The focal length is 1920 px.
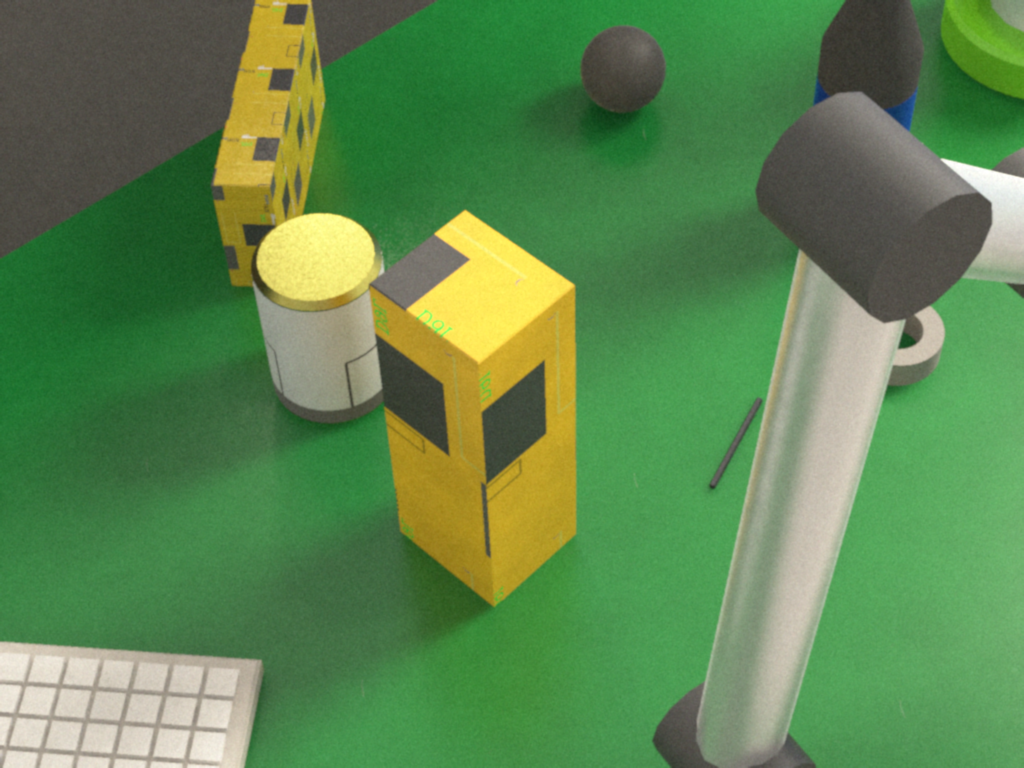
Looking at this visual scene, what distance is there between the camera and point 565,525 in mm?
1066

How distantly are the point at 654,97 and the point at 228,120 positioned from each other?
0.291 metres

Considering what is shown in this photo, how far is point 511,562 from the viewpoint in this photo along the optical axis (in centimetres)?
103.9

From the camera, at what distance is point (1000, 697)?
3.319ft

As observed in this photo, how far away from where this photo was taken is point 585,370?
3.803 feet

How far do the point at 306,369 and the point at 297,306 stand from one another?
0.054 metres

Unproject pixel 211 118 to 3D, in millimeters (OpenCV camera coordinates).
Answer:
(-253, -223, 1611)

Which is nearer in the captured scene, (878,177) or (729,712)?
(878,177)

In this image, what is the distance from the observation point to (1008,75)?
128.2 cm

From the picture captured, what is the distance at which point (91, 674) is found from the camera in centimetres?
101.7

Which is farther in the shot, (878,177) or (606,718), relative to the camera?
(606,718)

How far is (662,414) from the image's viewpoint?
3.728 ft

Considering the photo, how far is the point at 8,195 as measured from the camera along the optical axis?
4.937 ft

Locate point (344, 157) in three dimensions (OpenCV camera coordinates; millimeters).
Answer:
(-112, -151, 1280)

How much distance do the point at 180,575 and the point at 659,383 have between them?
1.000ft

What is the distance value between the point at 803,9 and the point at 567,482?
487 millimetres

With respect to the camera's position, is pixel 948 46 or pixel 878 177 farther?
pixel 948 46
